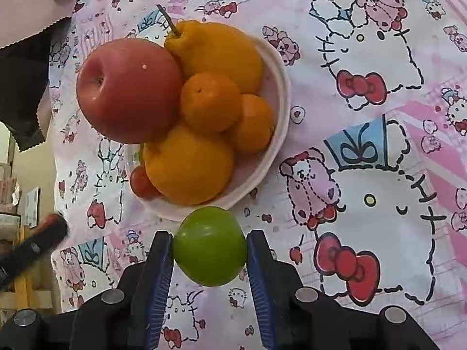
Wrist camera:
Q1. The green round fruit at (210, 246) is bigger than the apple in real life: false or true?
A1. false

Q2. Would a depth camera at this viewpoint give the green round fruit at (210, 246) a lesser depth reading than the apple?
A2. yes

Q3. For the longest reach from an image edge to the pink Hello Kitty cloth at (440, 60), should the arm enter from the left or right edge?
A3. left

Q4. If the robot grabbed at the view's centre and missed the pink Hello Kitty cloth at (440, 60), which way should the next attempt move, left or right?
A4. right

Q5. Suppose you set the apple and the green round fruit at (210, 246) one over the other. Which one could fully conceal the other beneath it, the apple or the green round fruit at (210, 246)?
A5. the apple

Q6. To bring the green round fruit at (210, 246) toward the apple, should the gripper drag it leftward in the image?
A6. yes

